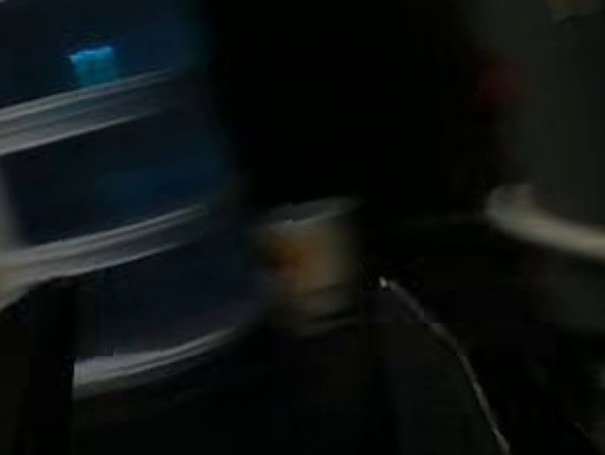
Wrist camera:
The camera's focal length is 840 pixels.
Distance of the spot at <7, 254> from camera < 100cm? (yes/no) yes
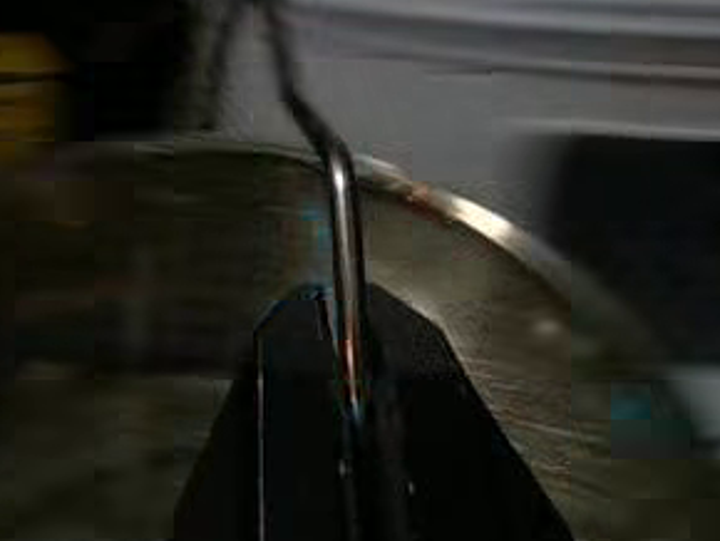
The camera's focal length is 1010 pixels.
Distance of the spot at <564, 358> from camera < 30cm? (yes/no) yes
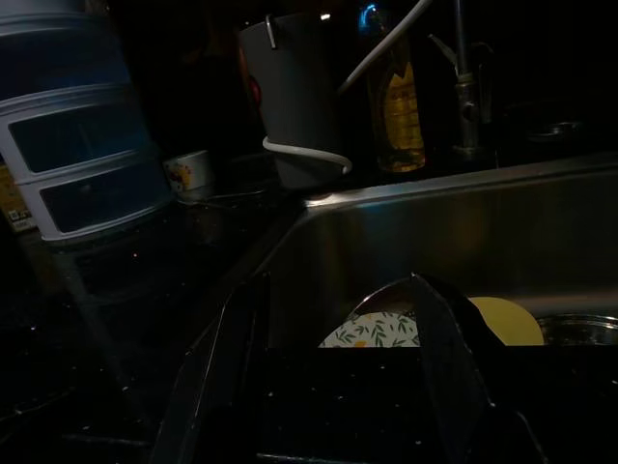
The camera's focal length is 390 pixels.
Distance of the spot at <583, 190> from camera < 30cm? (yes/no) no
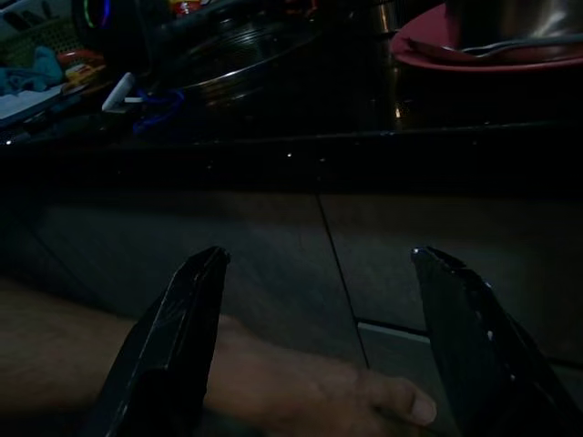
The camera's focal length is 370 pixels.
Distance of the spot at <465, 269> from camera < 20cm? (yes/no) yes
